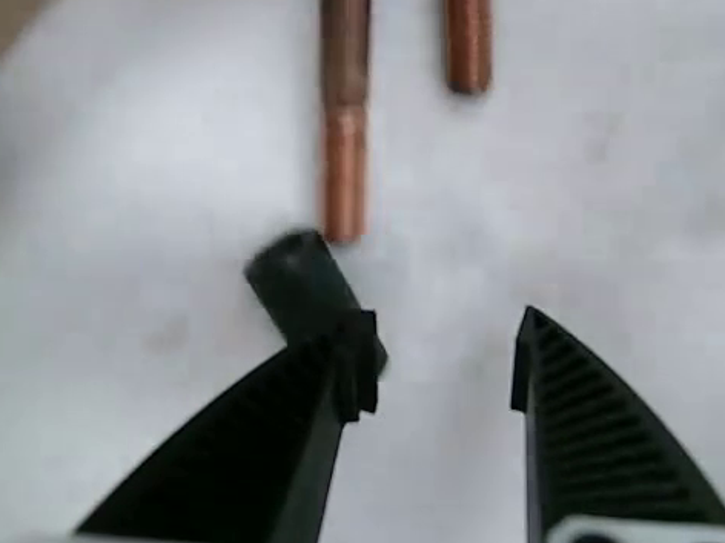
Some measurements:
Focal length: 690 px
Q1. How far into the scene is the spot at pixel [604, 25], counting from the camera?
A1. About 13.3 centimetres

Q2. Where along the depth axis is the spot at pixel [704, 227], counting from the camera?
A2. About 14.6 centimetres

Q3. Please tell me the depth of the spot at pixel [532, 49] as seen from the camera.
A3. About 13.6 centimetres

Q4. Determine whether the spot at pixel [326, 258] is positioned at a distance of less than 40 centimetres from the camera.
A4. Yes

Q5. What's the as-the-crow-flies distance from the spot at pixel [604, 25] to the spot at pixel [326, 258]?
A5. About 7.3 centimetres

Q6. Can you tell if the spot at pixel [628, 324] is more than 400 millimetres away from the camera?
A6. No

